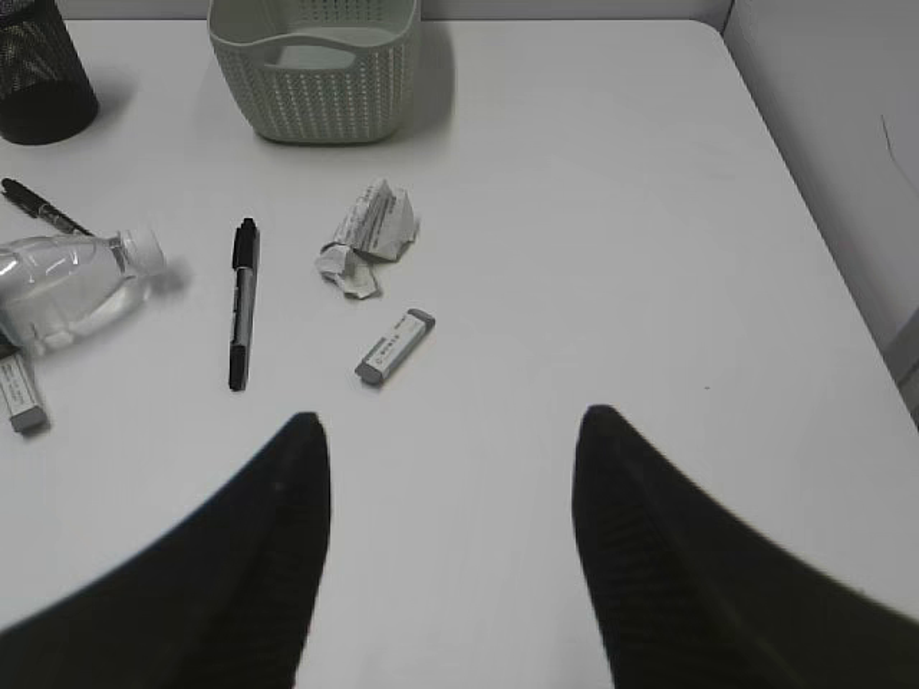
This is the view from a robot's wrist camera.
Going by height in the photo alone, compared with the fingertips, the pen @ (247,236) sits higher.
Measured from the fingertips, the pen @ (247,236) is 0.391 metres away.
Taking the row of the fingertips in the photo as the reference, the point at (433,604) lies below it.
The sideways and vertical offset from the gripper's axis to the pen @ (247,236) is 0.134 metres left and 0.074 metres down.
